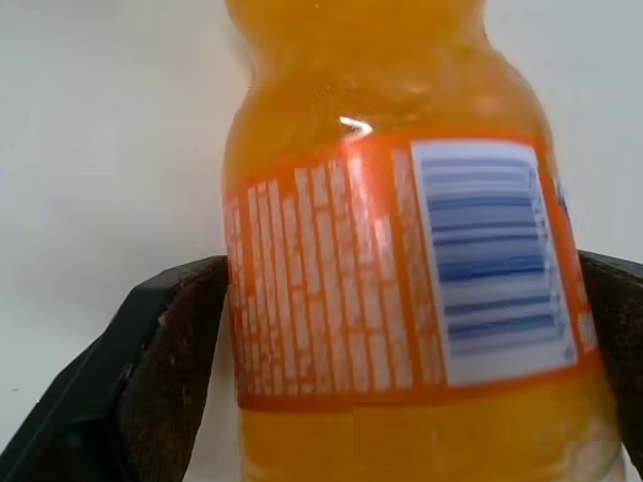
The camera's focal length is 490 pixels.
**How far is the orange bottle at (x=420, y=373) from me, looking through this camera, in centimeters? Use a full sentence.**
Relative to the camera, the orange bottle at (x=420, y=373) sits at a depth of 6.7 centimeters.

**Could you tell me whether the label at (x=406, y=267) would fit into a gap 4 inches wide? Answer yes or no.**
yes

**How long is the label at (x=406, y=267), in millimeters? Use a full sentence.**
The overall length of the label at (x=406, y=267) works out to 57 millimeters.

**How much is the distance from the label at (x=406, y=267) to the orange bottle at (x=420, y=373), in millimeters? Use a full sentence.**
The orange bottle at (x=420, y=373) lies at a distance from the label at (x=406, y=267) of about 15 millimeters.

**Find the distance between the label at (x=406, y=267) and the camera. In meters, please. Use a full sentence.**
The estimated depth of the label at (x=406, y=267) from the camera is 0.069 meters.

